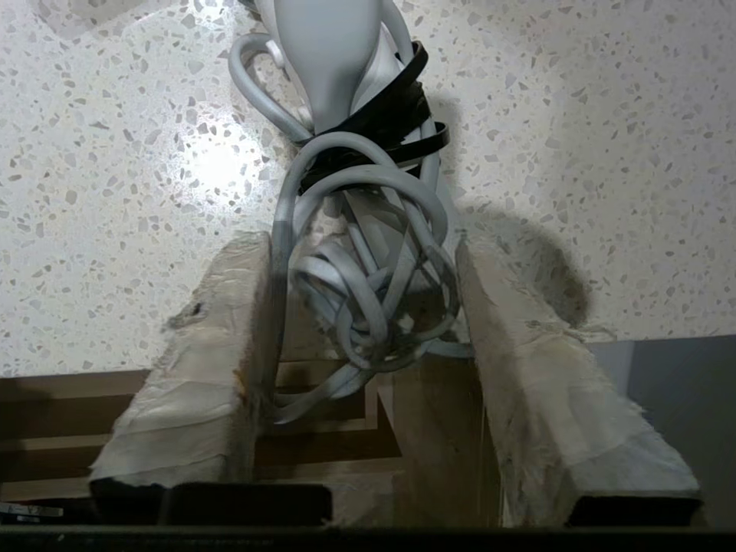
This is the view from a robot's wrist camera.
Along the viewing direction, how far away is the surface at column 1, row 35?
Somewhere near 6.7 inches.
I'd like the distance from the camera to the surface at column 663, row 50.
Around 8.3 inches.
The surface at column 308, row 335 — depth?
I'd say 8.3 inches.
